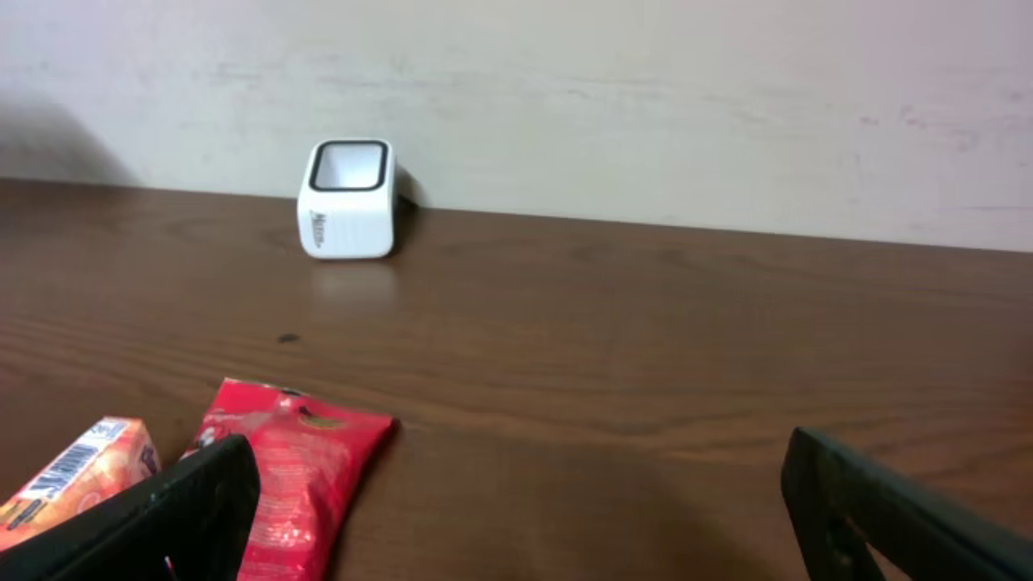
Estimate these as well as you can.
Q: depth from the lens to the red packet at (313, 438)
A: The distance between the camera and the red packet at (313, 438) comes out to 27.1 centimetres.
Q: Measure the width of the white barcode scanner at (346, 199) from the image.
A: In reality, the white barcode scanner at (346, 199) is 8.6 centimetres wide.
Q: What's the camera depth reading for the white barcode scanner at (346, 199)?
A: The white barcode scanner at (346, 199) lies at roughly 47.8 centimetres from the camera.
